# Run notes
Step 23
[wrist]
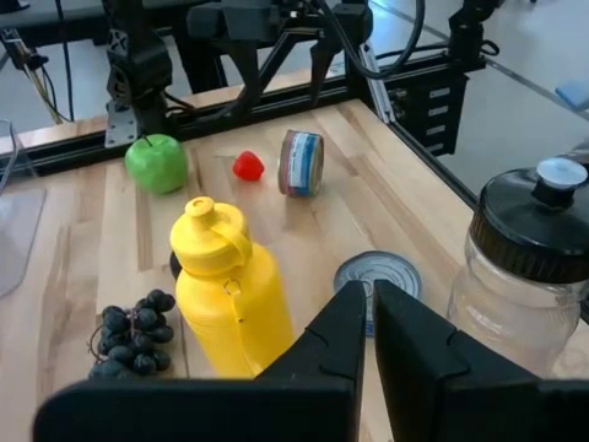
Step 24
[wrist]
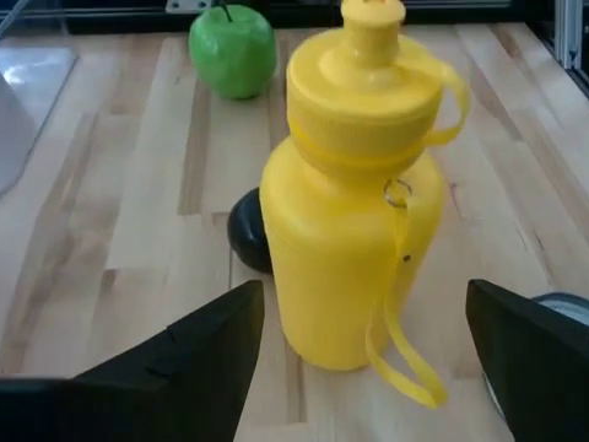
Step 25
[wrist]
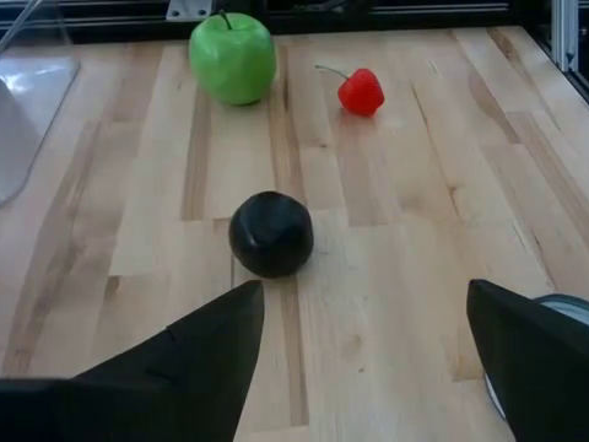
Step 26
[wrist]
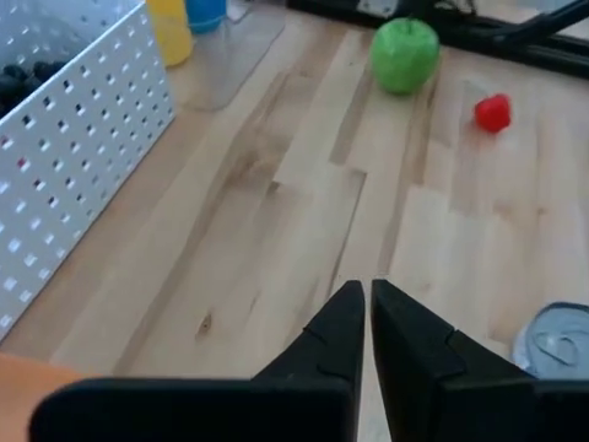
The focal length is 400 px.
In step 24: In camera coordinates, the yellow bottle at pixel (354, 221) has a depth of 0.135 m.
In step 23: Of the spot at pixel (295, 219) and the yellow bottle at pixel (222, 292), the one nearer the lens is the yellow bottle at pixel (222, 292).
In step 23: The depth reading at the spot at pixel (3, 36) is 0.899 m.
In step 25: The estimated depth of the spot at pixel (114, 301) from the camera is 0.276 m.
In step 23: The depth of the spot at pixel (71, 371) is 0.394 m.
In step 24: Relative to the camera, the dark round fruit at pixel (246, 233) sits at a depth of 0.251 m.
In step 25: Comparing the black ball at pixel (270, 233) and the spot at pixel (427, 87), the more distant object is the spot at pixel (427, 87).
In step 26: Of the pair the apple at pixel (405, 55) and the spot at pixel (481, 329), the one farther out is the apple at pixel (405, 55).
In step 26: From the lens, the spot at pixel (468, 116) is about 0.461 m away.
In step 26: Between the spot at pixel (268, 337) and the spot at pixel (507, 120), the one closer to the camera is the spot at pixel (268, 337).
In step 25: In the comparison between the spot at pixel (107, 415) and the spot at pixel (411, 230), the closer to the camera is the spot at pixel (107, 415).
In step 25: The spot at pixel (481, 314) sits 0.095 m from the camera.
